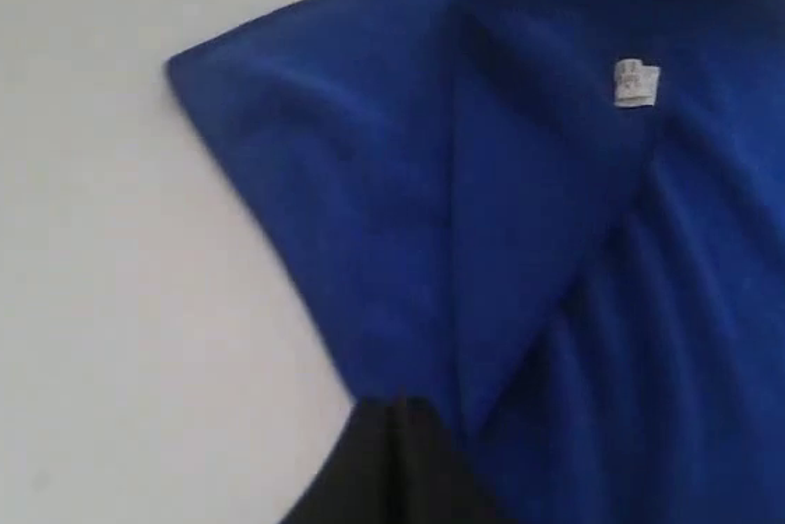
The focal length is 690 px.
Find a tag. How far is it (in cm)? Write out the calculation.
Position in the image: (637, 81)
Opposite edges: (616, 83), (658, 83)
Apparent span = 658 - 616 = 42 px
Actual span ~ 2.0 cm
Distance from the camera = focal length * actual span / apparent span = 690 * 2.0 / 42 = 32.9 cm
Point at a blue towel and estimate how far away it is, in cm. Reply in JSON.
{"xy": [597, 277], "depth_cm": 28.6}
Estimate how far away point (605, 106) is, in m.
0.319
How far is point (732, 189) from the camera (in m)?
0.306
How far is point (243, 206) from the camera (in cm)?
29.9
